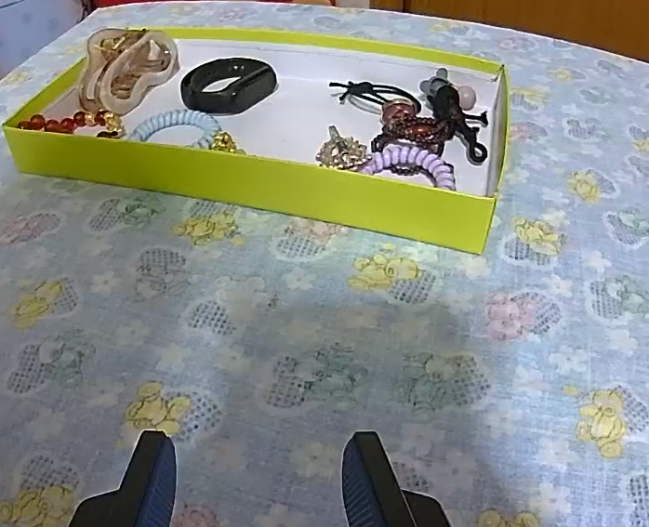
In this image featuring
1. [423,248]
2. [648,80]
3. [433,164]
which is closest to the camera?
[423,248]

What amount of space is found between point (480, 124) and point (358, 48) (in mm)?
95

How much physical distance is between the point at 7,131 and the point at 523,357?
302 mm

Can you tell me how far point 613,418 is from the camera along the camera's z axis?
7.84 inches

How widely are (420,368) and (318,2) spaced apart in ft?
2.71

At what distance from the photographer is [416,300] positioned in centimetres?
24.2

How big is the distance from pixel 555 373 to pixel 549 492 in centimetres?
5.2

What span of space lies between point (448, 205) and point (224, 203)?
11.3 centimetres

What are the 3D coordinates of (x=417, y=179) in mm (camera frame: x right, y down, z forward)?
(49, -44, 300)

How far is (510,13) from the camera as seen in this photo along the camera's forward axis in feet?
3.41

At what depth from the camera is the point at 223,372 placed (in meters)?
0.21

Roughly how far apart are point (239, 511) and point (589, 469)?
12.6 centimetres

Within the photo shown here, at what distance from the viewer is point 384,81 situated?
1.220 feet

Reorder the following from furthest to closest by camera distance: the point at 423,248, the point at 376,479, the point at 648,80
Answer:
the point at 648,80
the point at 423,248
the point at 376,479

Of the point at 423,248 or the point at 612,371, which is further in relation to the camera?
the point at 423,248

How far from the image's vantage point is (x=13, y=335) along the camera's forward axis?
224 millimetres

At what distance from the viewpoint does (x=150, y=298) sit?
241 mm

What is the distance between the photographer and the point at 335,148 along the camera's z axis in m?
0.32

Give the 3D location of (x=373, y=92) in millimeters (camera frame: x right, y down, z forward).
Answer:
(34, -114, 369)

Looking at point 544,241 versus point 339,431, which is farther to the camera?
point 544,241

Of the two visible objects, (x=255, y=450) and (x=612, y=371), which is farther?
(x=612, y=371)

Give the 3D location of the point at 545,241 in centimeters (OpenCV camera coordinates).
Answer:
(11.1, -1.2, 27.2)

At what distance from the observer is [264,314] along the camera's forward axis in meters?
0.24
